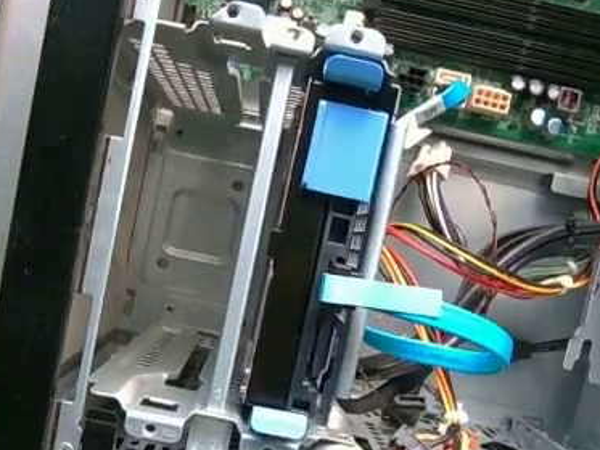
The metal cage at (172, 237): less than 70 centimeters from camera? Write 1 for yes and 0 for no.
1
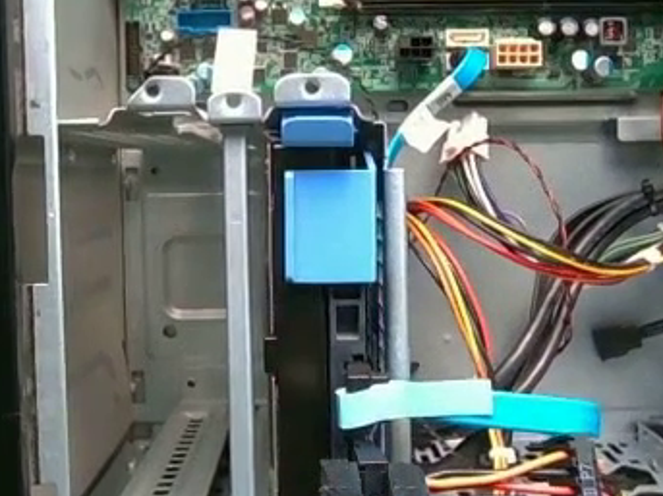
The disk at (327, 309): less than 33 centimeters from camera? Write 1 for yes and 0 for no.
1
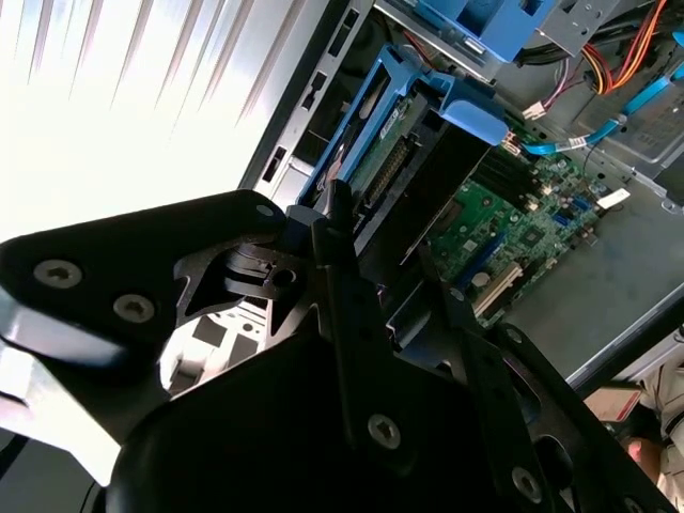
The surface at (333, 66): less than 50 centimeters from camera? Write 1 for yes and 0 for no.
1
